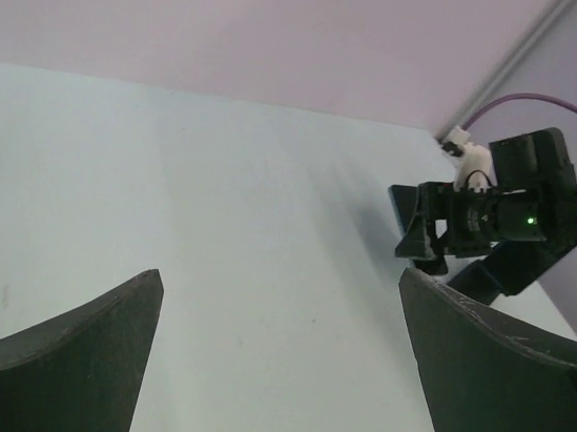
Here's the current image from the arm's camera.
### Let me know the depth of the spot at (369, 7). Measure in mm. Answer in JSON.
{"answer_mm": 696}

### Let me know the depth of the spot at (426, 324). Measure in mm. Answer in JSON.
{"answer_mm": 119}

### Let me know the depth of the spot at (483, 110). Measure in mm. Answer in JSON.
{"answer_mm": 944}

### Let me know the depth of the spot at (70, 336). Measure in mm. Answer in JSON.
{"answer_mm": 87}

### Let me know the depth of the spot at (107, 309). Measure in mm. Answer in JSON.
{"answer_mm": 105}

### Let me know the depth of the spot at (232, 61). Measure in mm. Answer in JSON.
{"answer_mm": 696}

